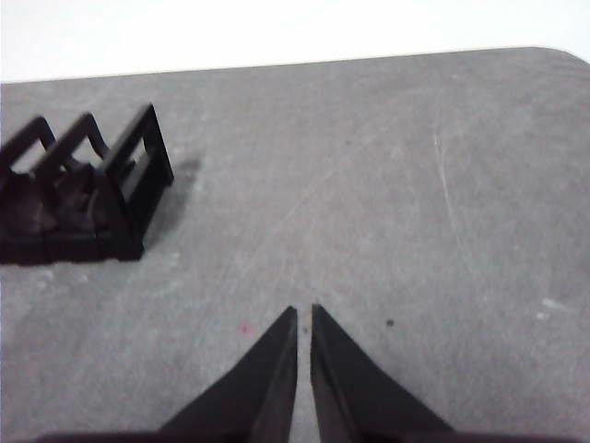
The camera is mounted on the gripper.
Input: If I'm looking through this camera, how far away is the plate rack at <88, 198>?
Output: About 0.33 metres.
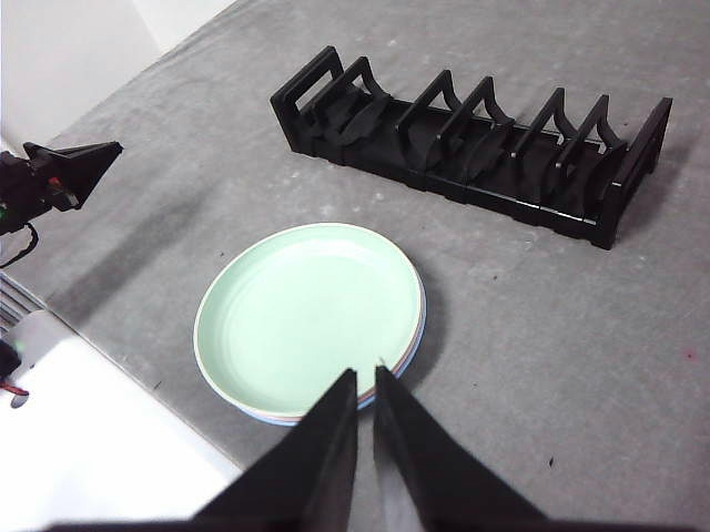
Input: If I'm looking through this camera, how far away is the spot at pixel <355, 30>?
Output: About 0.81 metres.
